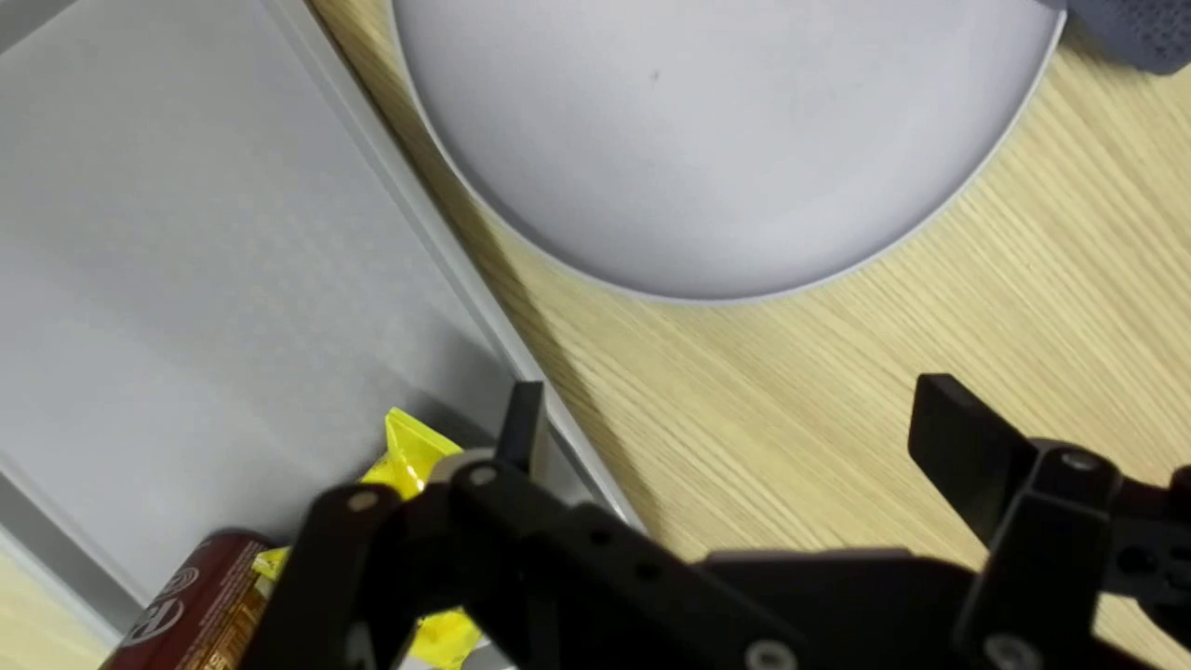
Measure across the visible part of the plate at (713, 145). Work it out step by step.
Actual span: about 23.3 cm
Opposite edges: (442, 150), (993, 150)
Span in the image = 993 - 442 = 551 px
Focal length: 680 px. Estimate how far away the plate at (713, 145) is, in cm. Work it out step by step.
Distance from the camera = focal length * actual span / span in the image = 680 * 23.3 / 551 = 28.8 cm
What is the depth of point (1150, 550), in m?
0.108
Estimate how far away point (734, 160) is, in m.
0.300
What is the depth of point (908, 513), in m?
0.374
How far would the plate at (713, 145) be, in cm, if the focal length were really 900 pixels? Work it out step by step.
Distance from the camera = focal length * actual span / span in the image = 900 * 23.3 / 551 = 38.1 cm
